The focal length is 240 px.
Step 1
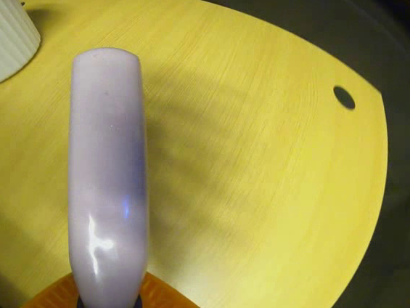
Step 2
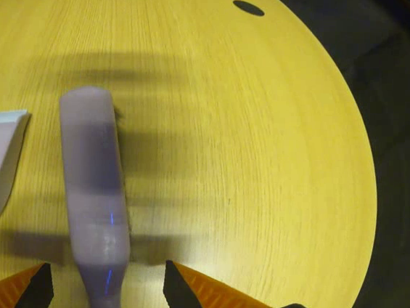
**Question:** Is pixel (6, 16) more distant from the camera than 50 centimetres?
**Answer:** No

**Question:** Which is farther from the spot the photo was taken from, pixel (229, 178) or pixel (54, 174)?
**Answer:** Pixel (229, 178)

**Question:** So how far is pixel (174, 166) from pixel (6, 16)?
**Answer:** 35.4 centimetres

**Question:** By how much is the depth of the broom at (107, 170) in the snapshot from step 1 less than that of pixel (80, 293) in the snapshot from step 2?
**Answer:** 4.1 centimetres

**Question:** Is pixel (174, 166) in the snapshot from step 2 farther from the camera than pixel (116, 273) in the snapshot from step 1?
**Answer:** Yes

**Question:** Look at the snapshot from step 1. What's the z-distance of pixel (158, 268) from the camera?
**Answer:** 15.3 centimetres

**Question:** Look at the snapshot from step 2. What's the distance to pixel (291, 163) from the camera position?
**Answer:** 22.9 centimetres

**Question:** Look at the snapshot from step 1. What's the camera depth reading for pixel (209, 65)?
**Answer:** 22.2 centimetres

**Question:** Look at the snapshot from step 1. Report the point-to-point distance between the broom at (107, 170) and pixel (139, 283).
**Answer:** 5.9 centimetres

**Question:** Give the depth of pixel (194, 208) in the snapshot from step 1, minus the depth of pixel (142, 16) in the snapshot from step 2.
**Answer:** -7.4 centimetres

